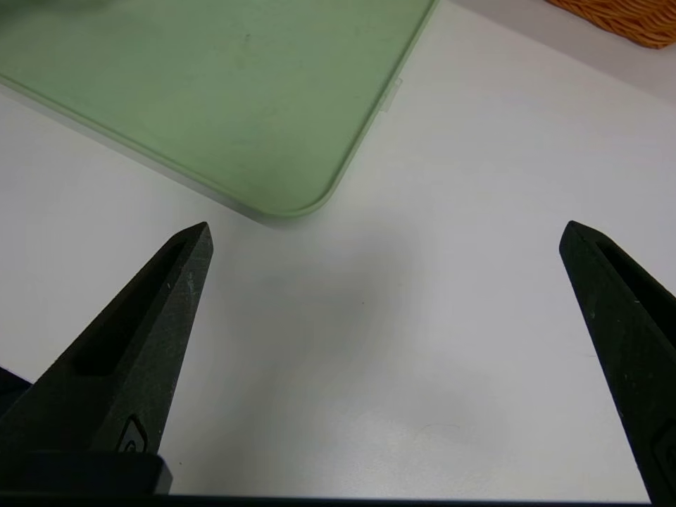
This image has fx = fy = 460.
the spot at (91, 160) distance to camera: 29.0 centimeters
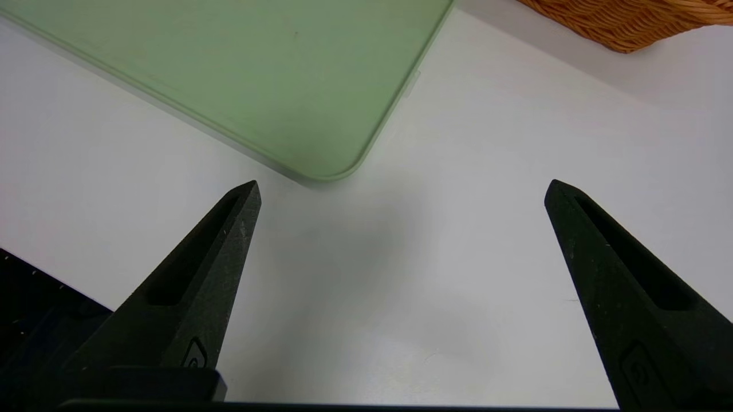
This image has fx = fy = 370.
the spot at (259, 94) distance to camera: 30.2 centimeters
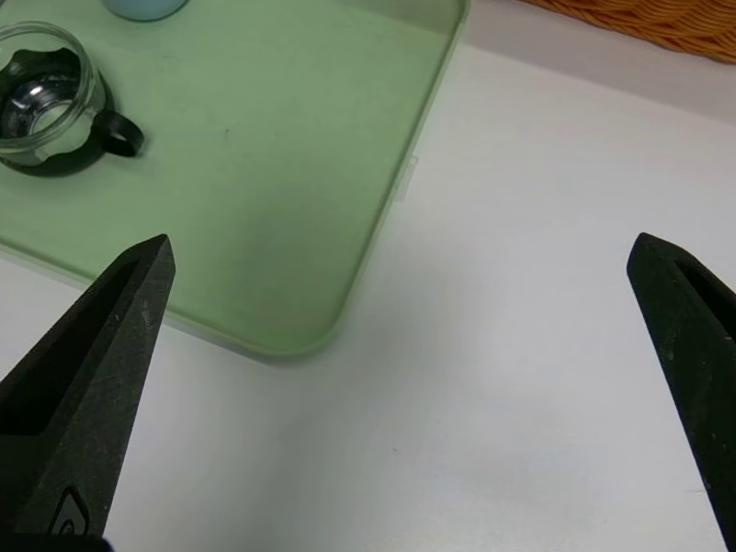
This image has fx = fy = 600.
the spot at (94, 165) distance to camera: 34.3 centimeters
